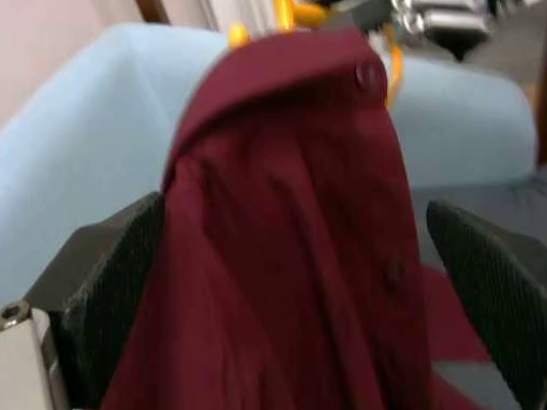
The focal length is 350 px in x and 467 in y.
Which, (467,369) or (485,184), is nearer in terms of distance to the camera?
(467,369)

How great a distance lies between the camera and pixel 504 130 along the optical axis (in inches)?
21.04

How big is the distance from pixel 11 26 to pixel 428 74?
64.4 centimetres

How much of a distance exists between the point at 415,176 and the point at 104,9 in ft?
2.147

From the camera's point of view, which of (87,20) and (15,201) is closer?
(15,201)

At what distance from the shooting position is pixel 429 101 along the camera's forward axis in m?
0.535

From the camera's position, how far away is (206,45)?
58.6 cm

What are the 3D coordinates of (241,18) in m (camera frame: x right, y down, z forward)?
(-0.100, -0.439, 1.095)

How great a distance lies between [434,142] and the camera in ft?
1.850

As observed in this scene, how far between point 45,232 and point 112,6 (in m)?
0.441

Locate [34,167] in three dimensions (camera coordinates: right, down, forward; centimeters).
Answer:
(-30.4, -3.5, 43.2)

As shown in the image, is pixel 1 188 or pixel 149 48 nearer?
pixel 1 188

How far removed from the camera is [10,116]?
0.513 meters

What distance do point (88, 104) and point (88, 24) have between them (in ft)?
0.796

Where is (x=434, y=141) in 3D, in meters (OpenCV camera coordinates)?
(0.259, -0.076, 0.562)

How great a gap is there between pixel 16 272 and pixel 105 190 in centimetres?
15.0

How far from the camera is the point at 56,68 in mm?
592

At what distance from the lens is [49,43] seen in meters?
0.584

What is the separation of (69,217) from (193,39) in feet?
0.973

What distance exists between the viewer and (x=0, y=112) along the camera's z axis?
50.1 centimetres

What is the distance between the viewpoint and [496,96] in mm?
516
